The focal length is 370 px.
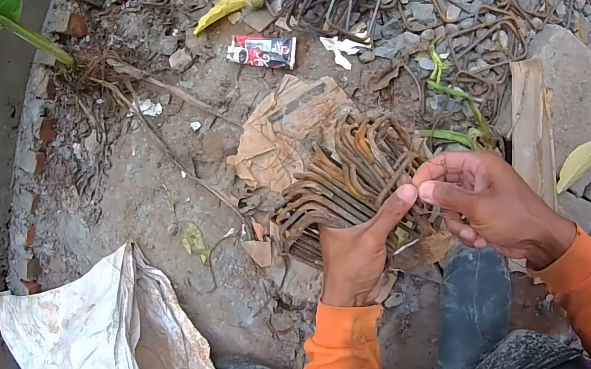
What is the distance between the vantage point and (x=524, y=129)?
17.21 inches

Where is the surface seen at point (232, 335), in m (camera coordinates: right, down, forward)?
(-0.106, 0.256, 0.583)

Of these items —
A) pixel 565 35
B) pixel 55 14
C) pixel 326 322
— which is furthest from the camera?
pixel 55 14

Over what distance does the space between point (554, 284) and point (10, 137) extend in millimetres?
870

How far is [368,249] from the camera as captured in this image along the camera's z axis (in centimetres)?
32.1

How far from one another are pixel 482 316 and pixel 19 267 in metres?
0.881

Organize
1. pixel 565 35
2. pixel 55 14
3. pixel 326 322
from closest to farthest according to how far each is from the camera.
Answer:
1. pixel 326 322
2. pixel 565 35
3. pixel 55 14

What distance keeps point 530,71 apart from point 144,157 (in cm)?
61.5

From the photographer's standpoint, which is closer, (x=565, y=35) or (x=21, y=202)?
(x=565, y=35)

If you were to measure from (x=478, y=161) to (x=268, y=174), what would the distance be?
0.342m

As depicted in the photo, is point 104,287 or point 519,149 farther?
point 104,287

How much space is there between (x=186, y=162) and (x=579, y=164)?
60.9 cm

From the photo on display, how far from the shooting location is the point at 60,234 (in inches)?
25.61

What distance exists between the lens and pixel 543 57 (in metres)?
0.421

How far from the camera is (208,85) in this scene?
60.2 centimetres

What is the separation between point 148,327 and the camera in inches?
23.12

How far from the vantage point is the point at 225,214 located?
57.7 centimetres

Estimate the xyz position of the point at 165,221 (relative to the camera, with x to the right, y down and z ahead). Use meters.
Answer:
(-0.214, 0.063, 0.588)

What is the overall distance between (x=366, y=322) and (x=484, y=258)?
236mm

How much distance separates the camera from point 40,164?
60.8 cm

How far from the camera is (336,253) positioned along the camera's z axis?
0.332 m

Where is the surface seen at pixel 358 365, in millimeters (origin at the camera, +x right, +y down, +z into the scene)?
(60, 180, 335)

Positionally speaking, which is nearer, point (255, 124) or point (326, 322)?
point (326, 322)
